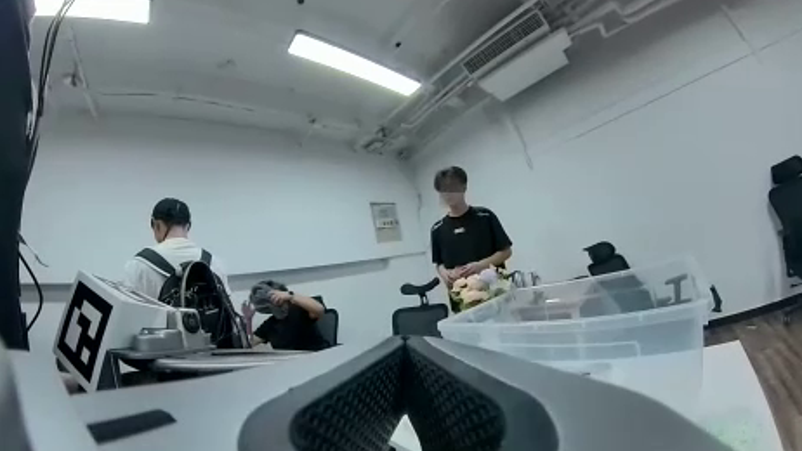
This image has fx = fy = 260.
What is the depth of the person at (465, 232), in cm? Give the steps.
Physical size ≈ 48.3 cm
Endpoints: (431, 246), (499, 219)
Apparent size = √((499 − 431)² + (246 − 219)²) = 73 px
Distance = focal length × physical size / apparent size = 260 × 48.3 / 73 = 172.0 cm
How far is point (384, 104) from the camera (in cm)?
329.6
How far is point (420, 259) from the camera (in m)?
3.860
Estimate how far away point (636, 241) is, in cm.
202.4
